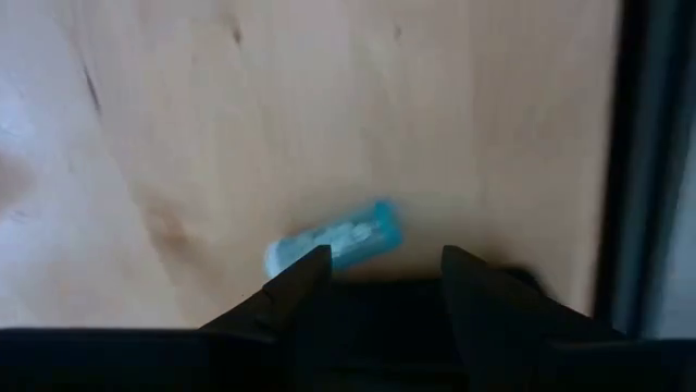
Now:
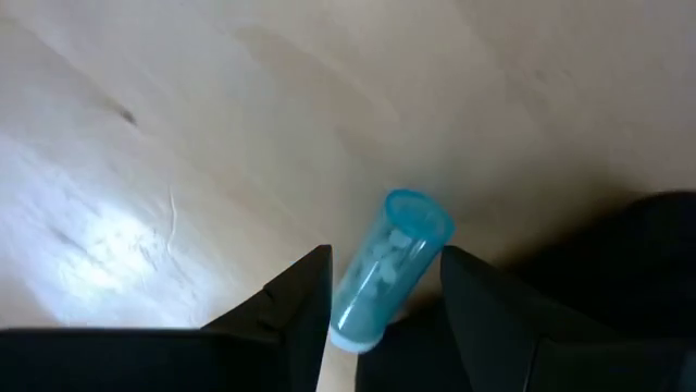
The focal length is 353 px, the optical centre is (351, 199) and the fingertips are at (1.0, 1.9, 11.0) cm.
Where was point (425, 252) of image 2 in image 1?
[381, 242]
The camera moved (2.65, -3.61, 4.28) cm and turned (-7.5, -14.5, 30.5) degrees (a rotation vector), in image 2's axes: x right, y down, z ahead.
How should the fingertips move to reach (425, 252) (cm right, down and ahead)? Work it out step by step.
Same point in image 1: (381, 242)
Lens distortion: small
With the camera's turn undone = (381, 242) rotated by (7.5, 14.5, -30.5) degrees = (477, 152)
Parallax in y = 152 - 252 = -100 px
Pixels from centre = 152 - 199 = -47 px
Depth = (focal length * move down - pixels from centre * move ahead) / parallax = (353 * (-3.61) - (-47) * 4.28) / (-100) = (-1274.33 - (-201.16)) / (-100) = -1073.17 / (-100) = 10.7 cm
Right of the camera = (x - centre x) * depth / focal length = (425 - 351) * 10.7 / 353 = 2.2 cm
Down from the camera = (y - centre y) * depth / focal length = (252 - 199) * 10.7 / 353 = 1.6 cm
Offset = (right, down, depth) - fingertips = (2.2, 1.6, 10.7) - (1.0, 1.9, 11.0) = (1.2, -0.3, -0.3) cm
If I closed now, would that point be between the fingertips? yes
